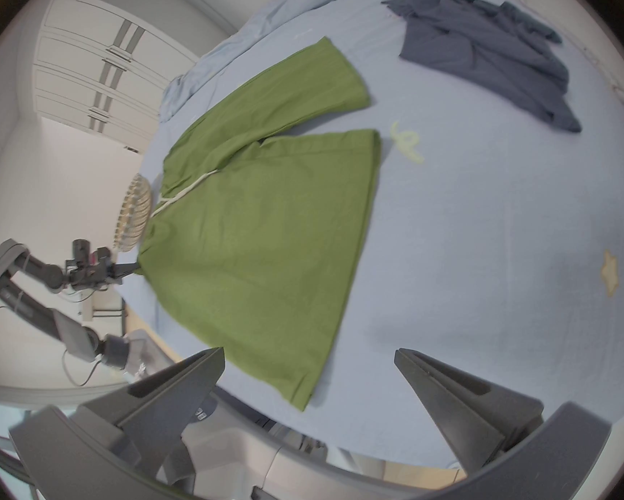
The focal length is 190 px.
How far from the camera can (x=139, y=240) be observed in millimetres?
456

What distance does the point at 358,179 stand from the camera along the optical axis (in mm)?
156

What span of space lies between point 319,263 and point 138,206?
0.593m

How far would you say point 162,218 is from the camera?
1.202 feet

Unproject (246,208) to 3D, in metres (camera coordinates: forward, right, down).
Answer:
(0.220, -0.080, -0.051)

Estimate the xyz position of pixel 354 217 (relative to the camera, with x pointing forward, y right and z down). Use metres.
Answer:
(0.151, 0.035, -0.026)

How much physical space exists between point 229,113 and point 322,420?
50.6 cm

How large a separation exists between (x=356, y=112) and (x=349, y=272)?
0.544 ft

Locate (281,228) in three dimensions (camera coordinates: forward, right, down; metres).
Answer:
(0.186, -0.030, -0.021)

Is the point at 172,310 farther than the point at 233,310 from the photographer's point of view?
Yes

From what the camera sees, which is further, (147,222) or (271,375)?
(147,222)

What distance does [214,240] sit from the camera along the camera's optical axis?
9.60 inches

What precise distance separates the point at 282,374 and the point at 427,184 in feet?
0.666

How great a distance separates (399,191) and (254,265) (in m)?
0.157

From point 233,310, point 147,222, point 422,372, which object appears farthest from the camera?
point 147,222

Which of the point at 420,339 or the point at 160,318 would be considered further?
the point at 160,318

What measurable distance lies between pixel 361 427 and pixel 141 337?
0.534 metres

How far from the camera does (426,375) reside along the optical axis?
0.059 m

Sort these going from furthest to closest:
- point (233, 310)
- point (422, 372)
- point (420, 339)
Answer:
point (233, 310) > point (420, 339) > point (422, 372)

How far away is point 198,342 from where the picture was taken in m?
0.226

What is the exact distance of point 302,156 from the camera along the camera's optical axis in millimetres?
193

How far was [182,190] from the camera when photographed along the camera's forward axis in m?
0.332

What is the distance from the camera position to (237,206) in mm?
230
